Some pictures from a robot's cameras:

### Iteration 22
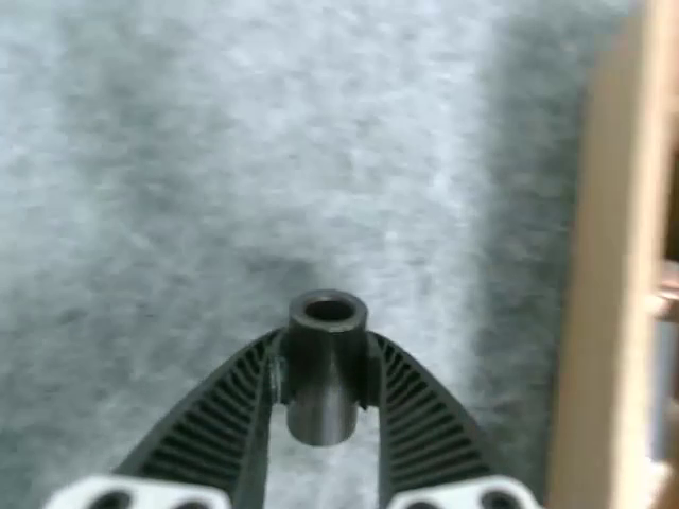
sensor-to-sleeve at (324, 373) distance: 10.9 centimetres
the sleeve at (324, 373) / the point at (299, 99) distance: 9.2 centimetres
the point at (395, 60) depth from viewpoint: 15.5 centimetres

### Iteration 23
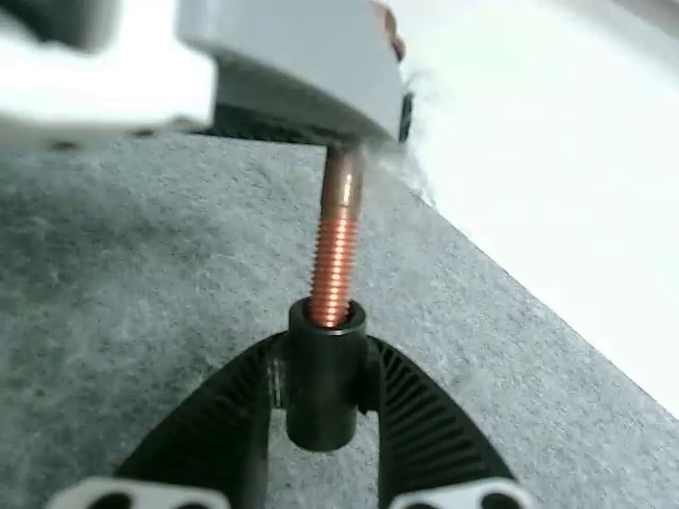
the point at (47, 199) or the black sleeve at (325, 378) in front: the black sleeve at (325, 378)
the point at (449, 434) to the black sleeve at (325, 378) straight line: 3.2 centimetres
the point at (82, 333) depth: 18.7 centimetres

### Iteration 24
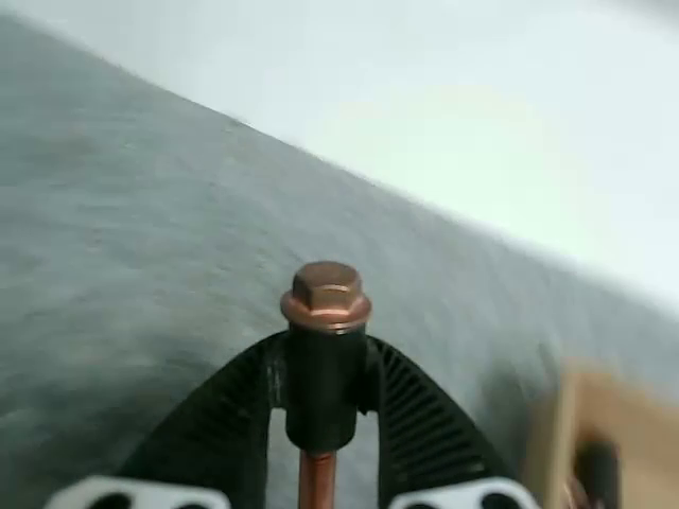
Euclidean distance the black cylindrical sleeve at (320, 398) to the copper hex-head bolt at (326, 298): 2.5 centimetres
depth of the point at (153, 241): 28.8 centimetres
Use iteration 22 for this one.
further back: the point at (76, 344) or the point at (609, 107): the point at (76, 344)
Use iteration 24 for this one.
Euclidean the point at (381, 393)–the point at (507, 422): 17.8 centimetres
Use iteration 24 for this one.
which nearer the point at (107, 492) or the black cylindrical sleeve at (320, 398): the point at (107, 492)
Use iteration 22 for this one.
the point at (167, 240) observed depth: 15.4 centimetres
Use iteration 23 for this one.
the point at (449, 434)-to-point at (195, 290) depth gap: 14.6 centimetres
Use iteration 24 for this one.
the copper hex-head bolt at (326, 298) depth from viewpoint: 10.8 centimetres
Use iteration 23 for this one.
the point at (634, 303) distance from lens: 41.0 centimetres
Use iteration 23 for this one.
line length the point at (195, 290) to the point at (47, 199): 8.2 centimetres
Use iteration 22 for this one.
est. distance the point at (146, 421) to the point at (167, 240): 5.6 centimetres
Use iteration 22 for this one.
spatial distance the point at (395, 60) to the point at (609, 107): 6.6 centimetres
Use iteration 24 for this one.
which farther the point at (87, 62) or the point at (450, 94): the point at (87, 62)
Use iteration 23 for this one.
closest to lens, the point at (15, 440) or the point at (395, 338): the point at (15, 440)
